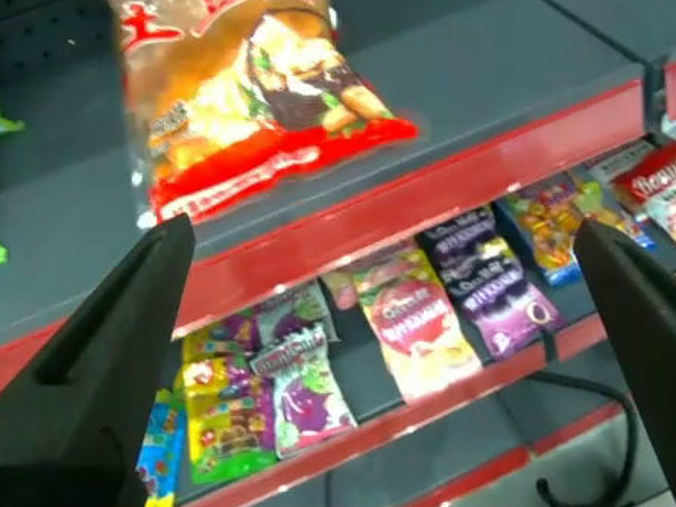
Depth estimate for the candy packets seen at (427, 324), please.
67.5 centimetres
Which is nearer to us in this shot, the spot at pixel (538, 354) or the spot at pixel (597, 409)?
the spot at pixel (538, 354)
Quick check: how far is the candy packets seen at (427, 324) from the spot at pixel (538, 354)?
15.4 centimetres
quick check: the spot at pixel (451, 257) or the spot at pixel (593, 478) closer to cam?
the spot at pixel (451, 257)
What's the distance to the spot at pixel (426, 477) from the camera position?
95.1 centimetres
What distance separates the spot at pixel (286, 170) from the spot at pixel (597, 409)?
93.2 centimetres
